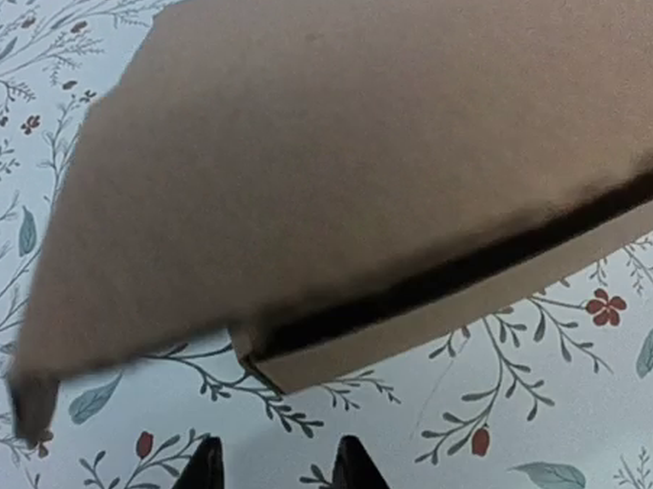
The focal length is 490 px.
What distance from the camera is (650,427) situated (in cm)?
16.3

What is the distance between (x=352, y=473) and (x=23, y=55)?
39.7 centimetres

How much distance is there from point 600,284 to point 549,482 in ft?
0.282

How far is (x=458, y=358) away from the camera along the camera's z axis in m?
0.189

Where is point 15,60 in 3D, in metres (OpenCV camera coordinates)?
(-0.253, -0.148, 0.326)

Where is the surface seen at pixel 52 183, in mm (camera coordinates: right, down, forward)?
(-160, -34, 257)

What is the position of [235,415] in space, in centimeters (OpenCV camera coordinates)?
(-3.5, 6.9, 18.7)

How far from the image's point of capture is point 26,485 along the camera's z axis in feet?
0.578

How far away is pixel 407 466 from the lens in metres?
0.171

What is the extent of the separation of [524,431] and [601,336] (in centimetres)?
5.2

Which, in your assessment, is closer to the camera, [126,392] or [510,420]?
[510,420]

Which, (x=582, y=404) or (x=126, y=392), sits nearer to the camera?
(x=582, y=404)

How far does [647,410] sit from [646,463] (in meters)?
0.022

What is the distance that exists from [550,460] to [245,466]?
0.117 meters

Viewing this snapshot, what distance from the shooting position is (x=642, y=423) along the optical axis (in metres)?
0.165

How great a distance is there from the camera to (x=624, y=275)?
0.637ft

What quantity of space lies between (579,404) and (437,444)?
0.194ft

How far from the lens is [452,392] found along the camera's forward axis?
18.2 cm

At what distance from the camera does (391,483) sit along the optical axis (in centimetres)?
7.8

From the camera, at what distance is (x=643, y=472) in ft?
0.510
